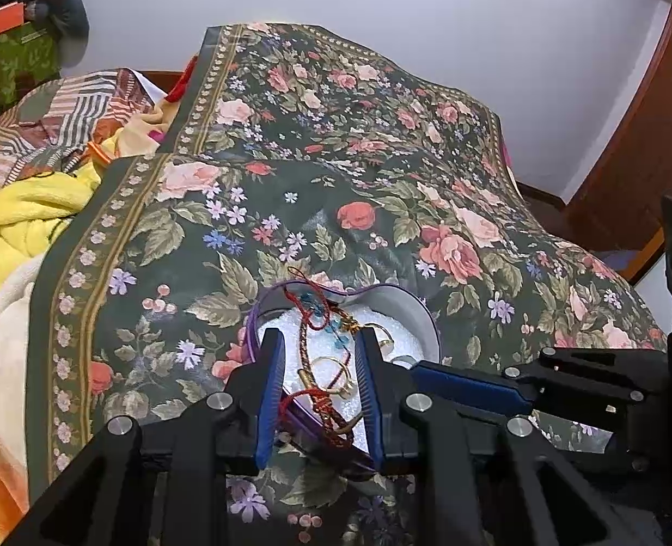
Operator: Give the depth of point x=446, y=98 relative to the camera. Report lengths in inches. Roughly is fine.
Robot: 27 in
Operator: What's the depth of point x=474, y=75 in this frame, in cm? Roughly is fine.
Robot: 131 cm
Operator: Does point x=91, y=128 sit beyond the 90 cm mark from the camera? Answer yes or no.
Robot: No
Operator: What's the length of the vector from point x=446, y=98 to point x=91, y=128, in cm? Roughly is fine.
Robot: 83 cm
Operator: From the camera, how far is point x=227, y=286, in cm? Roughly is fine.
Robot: 18 cm
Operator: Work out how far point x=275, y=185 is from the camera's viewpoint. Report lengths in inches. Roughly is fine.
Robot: 10 in
